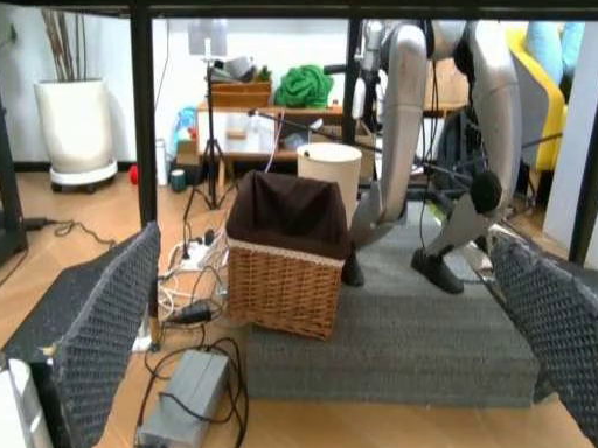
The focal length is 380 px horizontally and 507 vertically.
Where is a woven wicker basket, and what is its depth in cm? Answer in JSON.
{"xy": [282, 289], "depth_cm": 98.8}
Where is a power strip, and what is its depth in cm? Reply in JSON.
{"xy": [196, 385], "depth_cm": 97.1}
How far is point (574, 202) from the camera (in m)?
1.73
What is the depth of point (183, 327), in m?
1.25
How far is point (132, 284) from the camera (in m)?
0.10
